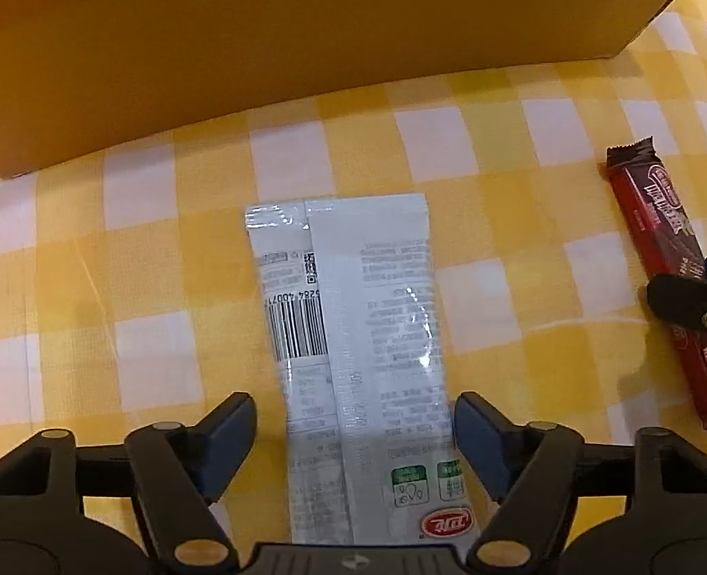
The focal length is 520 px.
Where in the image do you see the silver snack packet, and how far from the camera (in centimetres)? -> (359,344), 16.9 centimeters
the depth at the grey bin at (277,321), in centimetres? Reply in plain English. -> There isn't a grey bin in this view.
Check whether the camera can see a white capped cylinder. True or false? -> false
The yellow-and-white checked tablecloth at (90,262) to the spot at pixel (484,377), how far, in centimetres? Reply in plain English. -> A string stretched from the yellow-and-white checked tablecloth at (90,262) to the spot at pixel (484,377) would measure 14.5 centimeters.
